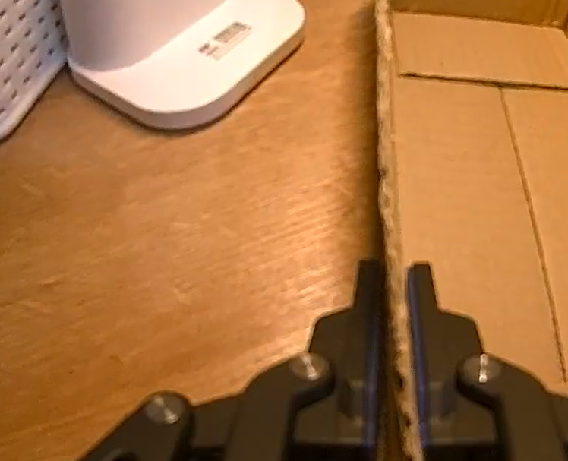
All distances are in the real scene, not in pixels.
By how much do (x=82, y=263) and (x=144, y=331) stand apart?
3.6cm

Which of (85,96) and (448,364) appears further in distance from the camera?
(85,96)

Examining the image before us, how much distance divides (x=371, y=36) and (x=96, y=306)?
0.179 meters

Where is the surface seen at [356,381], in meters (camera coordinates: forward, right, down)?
(0.081, 0.012, 0.028)

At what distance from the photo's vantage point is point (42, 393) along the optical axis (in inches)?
5.23

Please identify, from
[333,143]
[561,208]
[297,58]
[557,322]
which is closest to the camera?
[557,322]

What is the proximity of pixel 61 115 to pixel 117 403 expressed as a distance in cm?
13.1

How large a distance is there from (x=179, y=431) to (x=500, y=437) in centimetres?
5.2

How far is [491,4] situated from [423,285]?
0.185m

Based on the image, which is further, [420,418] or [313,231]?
[313,231]

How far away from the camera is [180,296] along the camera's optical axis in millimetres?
151

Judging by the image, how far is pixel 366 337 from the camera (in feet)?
0.304

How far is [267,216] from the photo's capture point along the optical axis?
0.166 m

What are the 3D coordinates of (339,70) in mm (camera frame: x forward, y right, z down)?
(205, 24, -74)

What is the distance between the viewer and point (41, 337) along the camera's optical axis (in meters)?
0.143

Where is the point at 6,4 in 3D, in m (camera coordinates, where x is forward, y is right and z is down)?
(0.156, -0.125, -0.086)

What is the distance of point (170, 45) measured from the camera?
0.198 meters

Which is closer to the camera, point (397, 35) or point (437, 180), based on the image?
point (437, 180)

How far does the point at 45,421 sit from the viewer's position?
128mm

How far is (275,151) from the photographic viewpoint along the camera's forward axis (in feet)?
0.593

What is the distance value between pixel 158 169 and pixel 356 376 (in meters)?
0.124

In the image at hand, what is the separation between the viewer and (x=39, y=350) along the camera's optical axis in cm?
14.0

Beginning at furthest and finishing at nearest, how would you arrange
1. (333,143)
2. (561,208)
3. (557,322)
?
(333,143)
(561,208)
(557,322)
